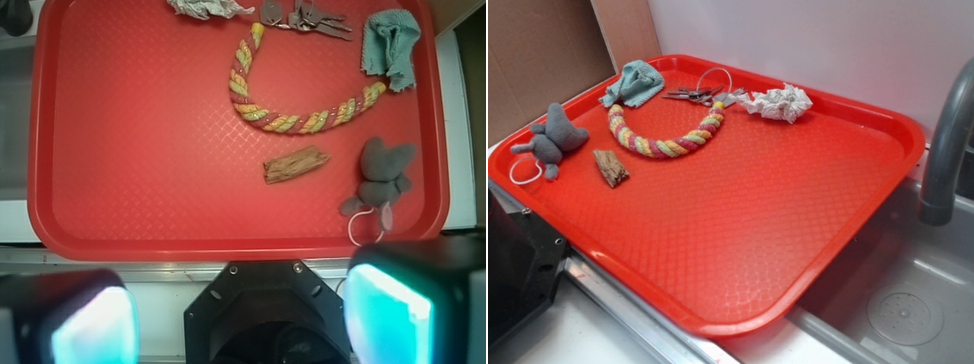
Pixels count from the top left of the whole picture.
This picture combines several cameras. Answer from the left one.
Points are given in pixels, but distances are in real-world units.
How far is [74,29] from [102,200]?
18.9 centimetres

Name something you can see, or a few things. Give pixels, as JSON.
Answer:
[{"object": "curved multicoloured rope", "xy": [282, 125]}, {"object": "ring", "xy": [298, 12]}]

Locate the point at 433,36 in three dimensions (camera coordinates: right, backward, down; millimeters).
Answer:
(200, -290, -153)

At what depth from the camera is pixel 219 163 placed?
0.963 feet

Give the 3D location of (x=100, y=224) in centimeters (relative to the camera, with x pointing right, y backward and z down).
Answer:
(-14.3, -28.9, 4.3)

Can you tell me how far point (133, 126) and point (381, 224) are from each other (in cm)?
25.8

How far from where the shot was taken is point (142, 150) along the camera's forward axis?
0.965 feet

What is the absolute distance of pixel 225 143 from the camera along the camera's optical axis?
29.5cm

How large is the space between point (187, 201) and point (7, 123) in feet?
0.713

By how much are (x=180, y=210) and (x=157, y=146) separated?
68 millimetres

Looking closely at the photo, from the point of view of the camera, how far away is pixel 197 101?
0.975ft

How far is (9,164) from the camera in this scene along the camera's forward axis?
29.6cm

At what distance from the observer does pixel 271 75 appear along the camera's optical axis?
0.299 meters

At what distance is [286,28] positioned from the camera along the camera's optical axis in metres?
0.302

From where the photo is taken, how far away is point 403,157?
25.7 centimetres

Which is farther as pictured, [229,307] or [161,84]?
[161,84]
